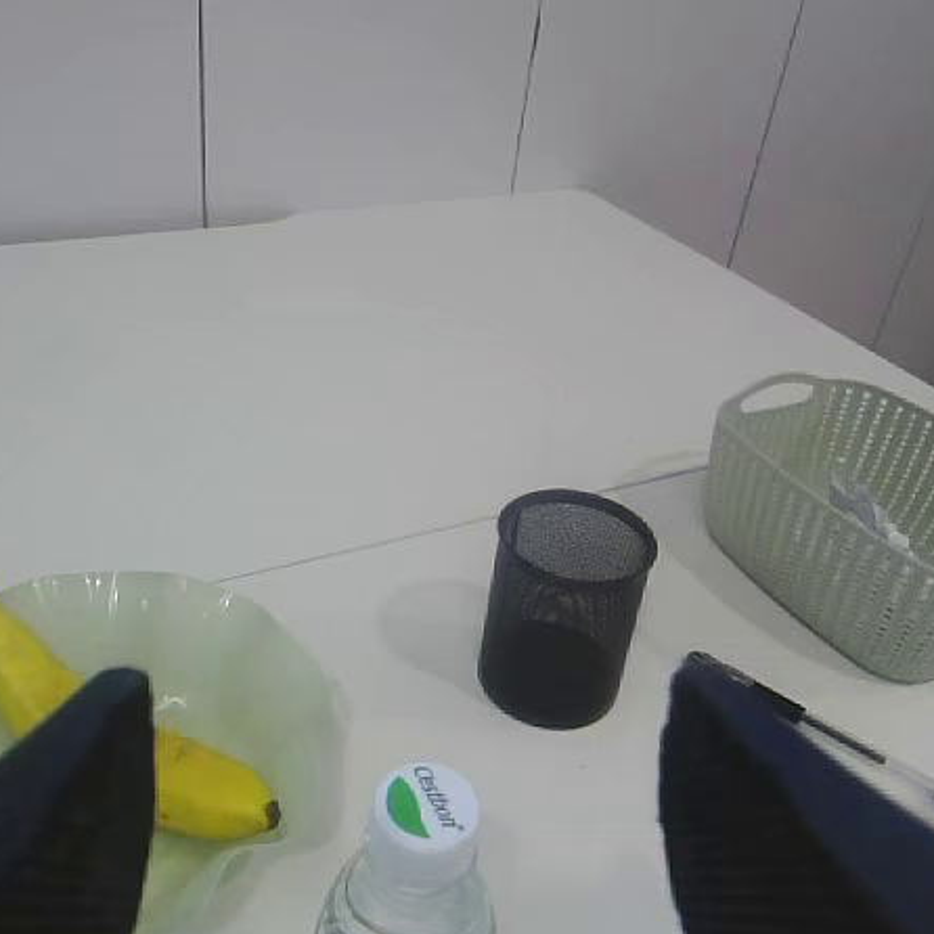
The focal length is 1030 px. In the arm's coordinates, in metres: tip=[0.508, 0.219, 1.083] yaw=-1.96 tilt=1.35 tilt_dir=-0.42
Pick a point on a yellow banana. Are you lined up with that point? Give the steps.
Yellow banana: at (212, 796)
Going straight down, the gripper lands: below the picture
Error right in the picture ≈ -0.049 m
Error up in the picture ≈ 0.210 m
Picture right, in the arm's axes = (cos(yaw), sin(yaw)) = (cos(-1.96), sin(-1.96)) = (-0.379, -0.925)
Picture up, in the arm's axes = (-sin(yaw), cos(yaw)) = (0.925, -0.379)
Move = error right * picture right + error up * picture up = -0.049 * (-0.379, -0.925) + 0.210 * (0.925, -0.379) = (0.213, -0.034) m
New position = tip + move = (0.508, 0.219) + (0.213, -0.034) = (0.721, 0.185) m
Length of the move = sqrt(0.213^2 + (-0.034)^2) = 0.216 m
Lined up (within 0.02 m)? 0.216 >= 0.02, so no
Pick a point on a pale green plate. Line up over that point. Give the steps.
Pale green plate: at (235, 681)
Going straight down, the gripper lands: below the picture
Error right in the picture ≈ -0.050 m
Error up in the picture ≈ 0.295 m
Picture right, in the arm's axes = (cos(yaw), sin(yaw)) = (cos(-1.96), sin(-1.96)) = (-0.379, -0.925)
Picture up, in the arm's axes = (-sin(yaw), cos(yaw)) = (0.925, -0.379)
Move = error right * picture right + error up * picture up = -0.050 * (-0.379, -0.925) + 0.295 * (0.925, -0.379) = (0.292, -0.066) m
New position = tip + move = (0.508, 0.219) + (0.292, -0.066) = (0.800, 0.153) m
Length of the move = sqrt(0.292^2 + (-0.066)^2) = 0.299 m
Lined up to begin with (within 0.02 m)? 0.299 >= 0.02, so no
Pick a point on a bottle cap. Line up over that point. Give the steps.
Bottle cap: at (426, 811)
Going straight down, the gripper lands: below the picture
Error right in the picture ≈ 0.024 m
Error up in the picture ≈ 0.105 m
Picture right, in the arm's axes = (cos(yaw), sin(yaw)) = (cos(-1.96), sin(-1.96)) = (-0.379, -0.925)
Picture up, in the arm's axes = (-sin(yaw), cos(yaw)) = (0.925, -0.379)
Move = error right * picture right + error up * picture up = 0.024 * (-0.379, -0.925) + 0.105 * (0.925, -0.379) = (0.088, -0.062) m
New position = tip + move = (0.508, 0.219) + (0.088, -0.062) = (0.596, 0.157) m
Length of the move = sqrt(0.088^2 + (-0.062)^2) = 0.108 m
Lined up to begin with (within 0.02 m)? 0.108 >= 0.02, so no
